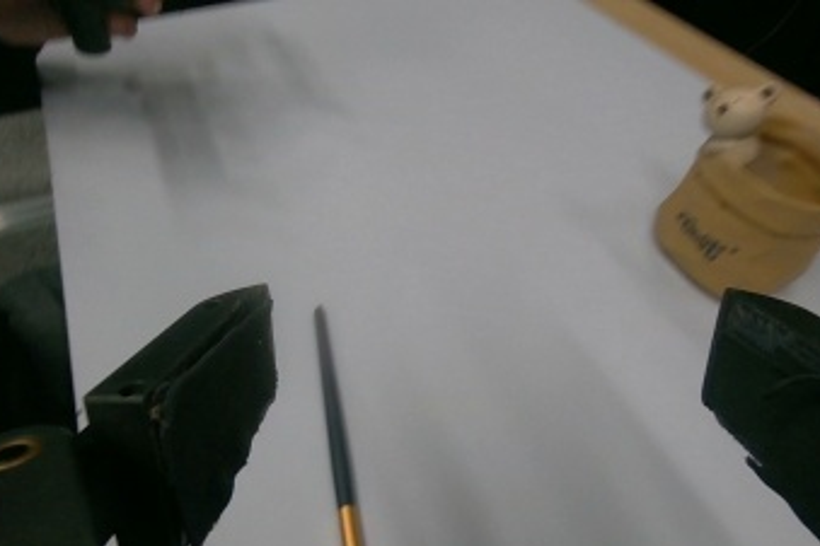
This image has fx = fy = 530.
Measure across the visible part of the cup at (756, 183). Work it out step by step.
True size ≈ 9.7 cm
Edges: (685, 272), (804, 126)
Size in the image = √((804 - 685)² + (272 - 126)²) = 188 px
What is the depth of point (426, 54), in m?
0.46
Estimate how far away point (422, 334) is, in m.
0.28
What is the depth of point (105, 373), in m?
0.26
